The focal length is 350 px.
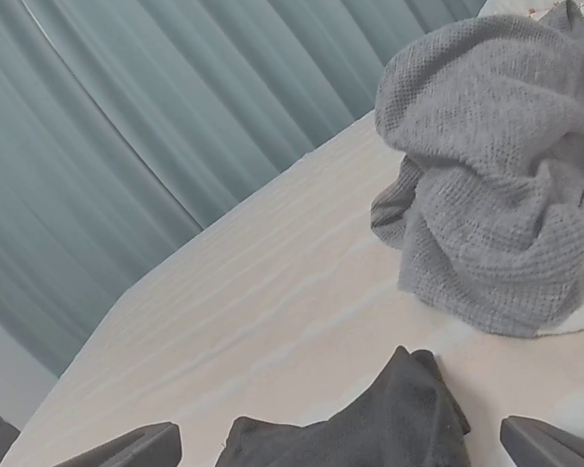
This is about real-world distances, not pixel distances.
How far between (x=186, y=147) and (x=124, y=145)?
27.8 cm

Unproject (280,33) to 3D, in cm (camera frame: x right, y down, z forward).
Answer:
(-5.3, -73.4, 120.9)

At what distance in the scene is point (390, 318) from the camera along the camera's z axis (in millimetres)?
208

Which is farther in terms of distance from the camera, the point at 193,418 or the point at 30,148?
the point at 30,148

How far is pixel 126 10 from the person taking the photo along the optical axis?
119.6 cm

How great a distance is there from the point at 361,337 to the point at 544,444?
5.85 inches

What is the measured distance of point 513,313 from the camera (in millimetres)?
127

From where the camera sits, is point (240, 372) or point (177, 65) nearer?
point (240, 372)

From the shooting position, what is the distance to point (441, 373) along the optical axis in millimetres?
150

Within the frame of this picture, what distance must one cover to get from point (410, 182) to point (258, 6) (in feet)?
4.023

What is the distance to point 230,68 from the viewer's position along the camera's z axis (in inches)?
50.05

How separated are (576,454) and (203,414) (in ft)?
0.848

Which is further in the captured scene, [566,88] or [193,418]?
[193,418]

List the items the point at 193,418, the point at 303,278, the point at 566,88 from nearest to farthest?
the point at 566,88
the point at 193,418
the point at 303,278

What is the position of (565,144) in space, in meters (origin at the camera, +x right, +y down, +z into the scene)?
(0.161, -0.055, 0.169)

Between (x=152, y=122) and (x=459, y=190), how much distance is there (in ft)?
4.737

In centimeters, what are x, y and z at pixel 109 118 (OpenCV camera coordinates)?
(-76.5, -48.1, 137.2)

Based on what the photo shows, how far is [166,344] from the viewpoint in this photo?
18.04 inches

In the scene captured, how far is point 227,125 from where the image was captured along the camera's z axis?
1.355 m

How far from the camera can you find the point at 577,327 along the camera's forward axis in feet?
0.376

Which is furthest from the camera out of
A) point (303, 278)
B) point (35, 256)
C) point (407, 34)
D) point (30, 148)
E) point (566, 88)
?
point (35, 256)

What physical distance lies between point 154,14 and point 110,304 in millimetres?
1381

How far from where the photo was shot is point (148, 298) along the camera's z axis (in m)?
0.842
